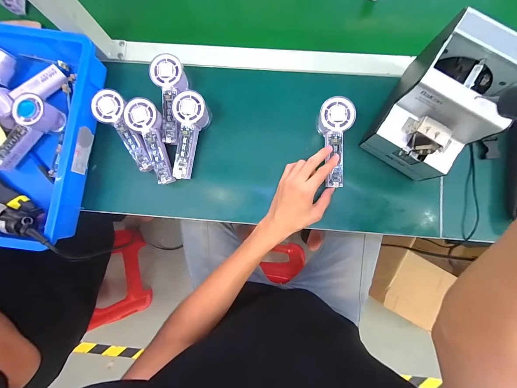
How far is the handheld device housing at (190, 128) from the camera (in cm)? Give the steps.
Edges: (190, 89), (190, 178)
Real size ≈ 16.2 cm
Size in pixels = 178 - 89 = 89 px
Focal length ≈ 240 px
Depth = focal length * real size / size in pixels = 240 * 16.2 / 89 = 43.7 cm
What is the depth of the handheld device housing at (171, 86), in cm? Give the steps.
Edges: (159, 54), (176, 144)
Real size ≈ 16.5 cm
Size in pixels = sqrt((176 - 159)^2 + (144 - 54)^2) = 92 px
Depth = focal length * real size / size in pixels = 240 * 16.5 / 92 = 43.0 cm
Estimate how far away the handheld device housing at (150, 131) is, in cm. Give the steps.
Edges: (132, 98), (176, 179)
Real size ≈ 16.3 cm
Size in pixels = sqrt((176 - 132)^2 + (179 - 98)^2) = 92 px
Depth = focal length * real size / size in pixels = 240 * 16.3 / 92 = 42.5 cm
